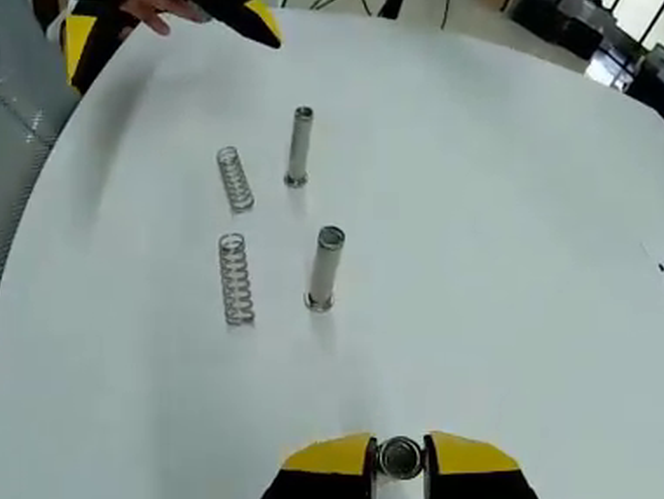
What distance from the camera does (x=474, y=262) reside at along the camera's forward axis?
0.237 metres

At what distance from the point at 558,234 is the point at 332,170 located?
19.6 centimetres

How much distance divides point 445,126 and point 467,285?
184 millimetres

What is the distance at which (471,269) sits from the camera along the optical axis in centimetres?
23.3

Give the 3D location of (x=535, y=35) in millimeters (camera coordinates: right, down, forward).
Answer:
(2455, -2829, 3629)

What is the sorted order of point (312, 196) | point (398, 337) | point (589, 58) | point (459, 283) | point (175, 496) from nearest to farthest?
point (175, 496)
point (398, 337)
point (459, 283)
point (312, 196)
point (589, 58)

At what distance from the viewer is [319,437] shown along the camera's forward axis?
15.9 centimetres

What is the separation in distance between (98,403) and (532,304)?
0.890 feet

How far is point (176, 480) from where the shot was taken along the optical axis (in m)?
0.135

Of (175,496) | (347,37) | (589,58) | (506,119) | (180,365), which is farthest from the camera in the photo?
(589,58)

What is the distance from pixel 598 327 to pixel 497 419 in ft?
0.410

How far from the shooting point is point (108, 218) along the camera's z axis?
217mm

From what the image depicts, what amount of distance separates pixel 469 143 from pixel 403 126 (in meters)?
0.067

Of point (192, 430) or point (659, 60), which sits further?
point (659, 60)

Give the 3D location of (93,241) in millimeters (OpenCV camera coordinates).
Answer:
(-158, -8, 206)

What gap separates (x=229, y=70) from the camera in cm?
34.6

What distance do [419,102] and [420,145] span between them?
0.082 meters

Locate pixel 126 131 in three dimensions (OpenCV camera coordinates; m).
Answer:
(-0.180, -0.102, 0.272)

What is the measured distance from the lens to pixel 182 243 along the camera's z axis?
0.214 metres

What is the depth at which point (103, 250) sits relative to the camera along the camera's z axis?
7.99 inches

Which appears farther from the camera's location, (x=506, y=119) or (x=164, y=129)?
(x=506, y=119)

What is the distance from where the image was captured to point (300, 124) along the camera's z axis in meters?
0.214

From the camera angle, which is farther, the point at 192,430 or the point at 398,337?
the point at 398,337
